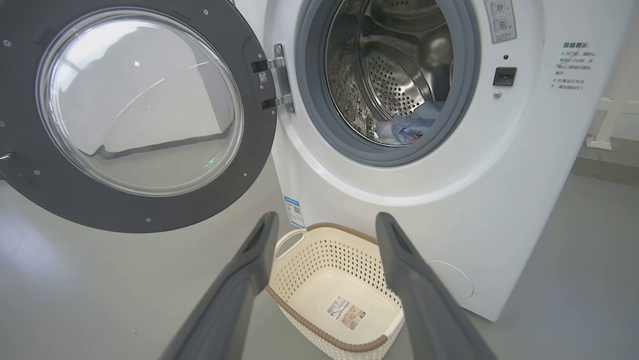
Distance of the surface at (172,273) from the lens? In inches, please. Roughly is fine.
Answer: about 27 in
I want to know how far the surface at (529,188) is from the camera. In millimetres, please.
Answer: about 304 mm
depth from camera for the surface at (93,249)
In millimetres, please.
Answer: about 816 mm
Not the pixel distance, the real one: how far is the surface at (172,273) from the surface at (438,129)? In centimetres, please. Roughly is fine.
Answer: about 75 cm
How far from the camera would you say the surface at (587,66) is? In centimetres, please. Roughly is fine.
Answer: about 22 cm
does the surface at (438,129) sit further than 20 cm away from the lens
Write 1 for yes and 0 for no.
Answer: 1
